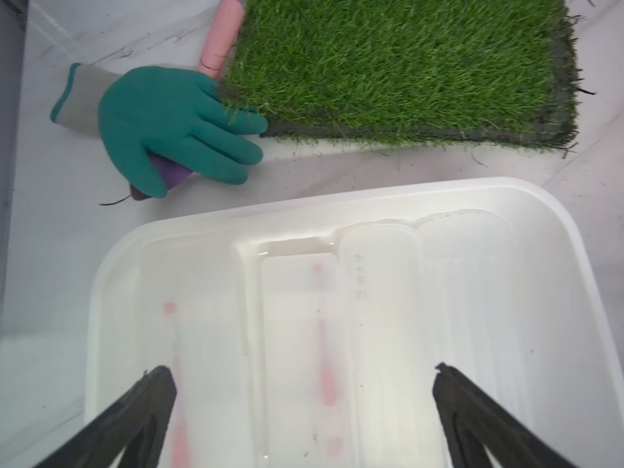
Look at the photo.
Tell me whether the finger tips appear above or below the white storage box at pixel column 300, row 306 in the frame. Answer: below
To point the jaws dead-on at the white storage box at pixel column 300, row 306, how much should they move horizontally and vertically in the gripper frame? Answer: left 7 millimetres, down 67 millimetres
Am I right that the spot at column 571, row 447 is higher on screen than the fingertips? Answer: no
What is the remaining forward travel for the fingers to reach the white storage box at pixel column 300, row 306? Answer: ~112 millimetres
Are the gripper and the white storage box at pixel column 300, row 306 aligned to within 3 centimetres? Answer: no
